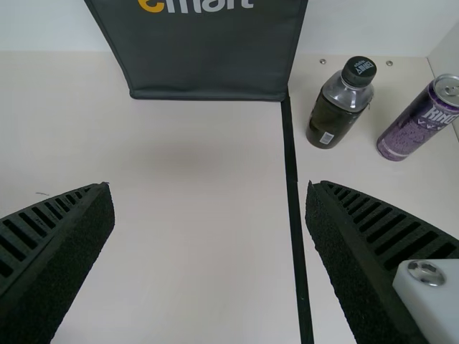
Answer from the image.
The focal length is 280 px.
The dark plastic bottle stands 168 millimeters high.
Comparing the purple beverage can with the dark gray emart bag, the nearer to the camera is the purple beverage can.
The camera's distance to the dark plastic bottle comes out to 390 millimeters.
